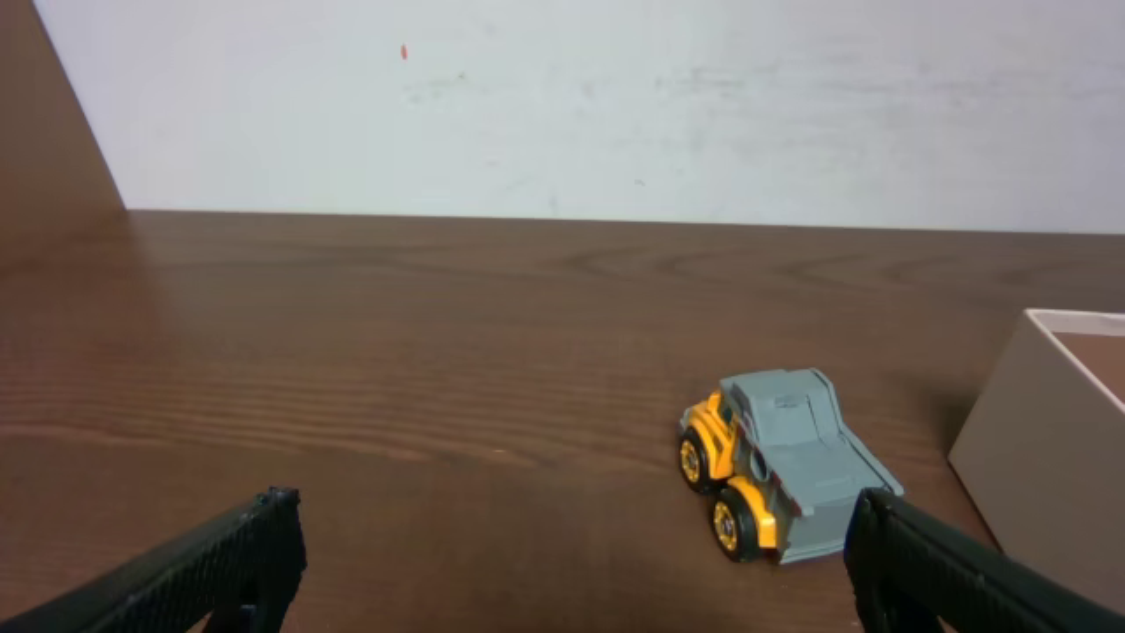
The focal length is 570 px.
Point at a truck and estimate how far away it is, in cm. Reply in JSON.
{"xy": [783, 466], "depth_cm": 24.2}
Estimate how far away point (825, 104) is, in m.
0.53
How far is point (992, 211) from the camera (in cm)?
57.2
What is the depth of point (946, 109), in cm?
52.4
